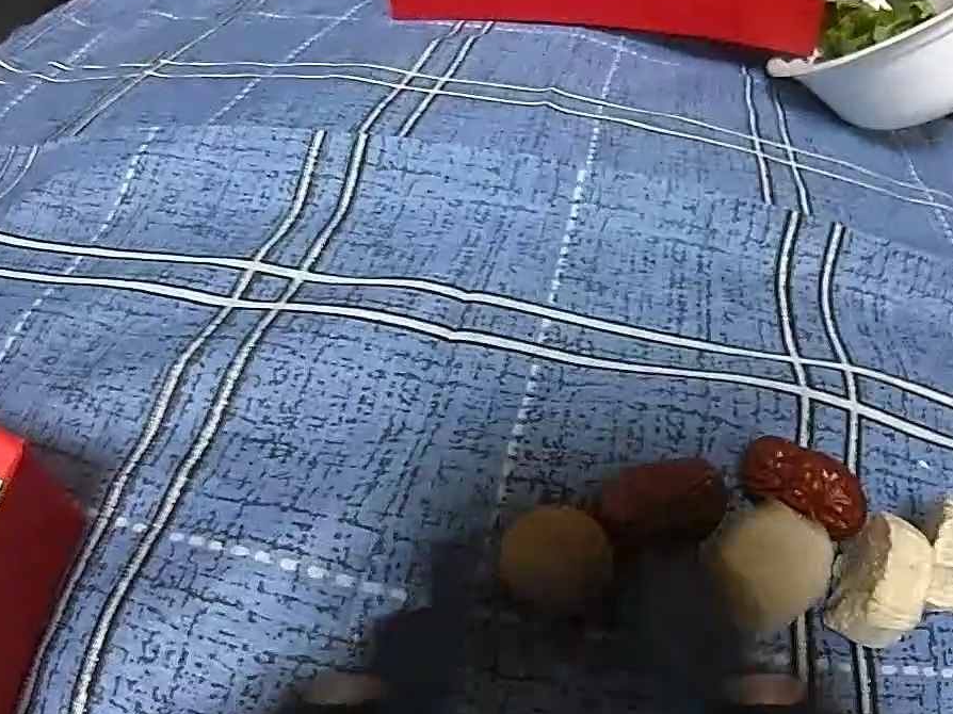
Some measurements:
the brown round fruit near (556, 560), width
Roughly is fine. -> 2 centimetres
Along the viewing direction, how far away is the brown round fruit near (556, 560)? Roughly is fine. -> 11 centimetres
